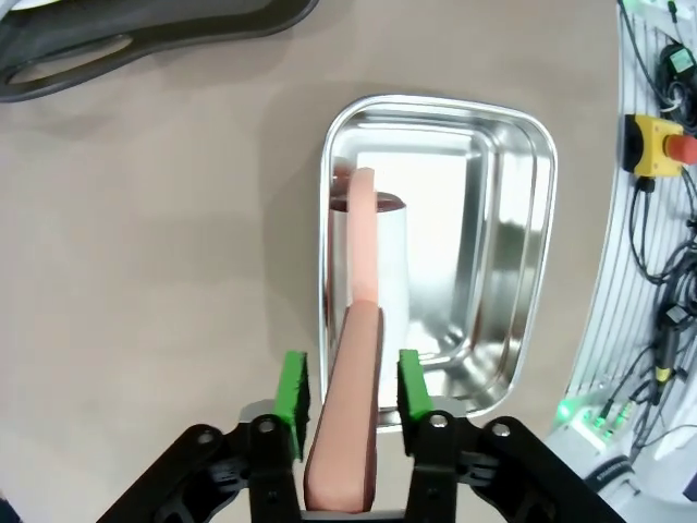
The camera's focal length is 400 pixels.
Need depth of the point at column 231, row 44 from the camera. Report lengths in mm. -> I'd estimate 186 mm.
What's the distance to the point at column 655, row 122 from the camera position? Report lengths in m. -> About 0.358 m.
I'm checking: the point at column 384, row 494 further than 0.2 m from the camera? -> Yes
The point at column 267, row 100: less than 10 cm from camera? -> No
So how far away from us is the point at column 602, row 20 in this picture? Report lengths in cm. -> It's roughly 21.8 cm from the lens.
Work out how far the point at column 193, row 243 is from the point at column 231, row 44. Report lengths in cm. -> I'd say 11.6 cm.
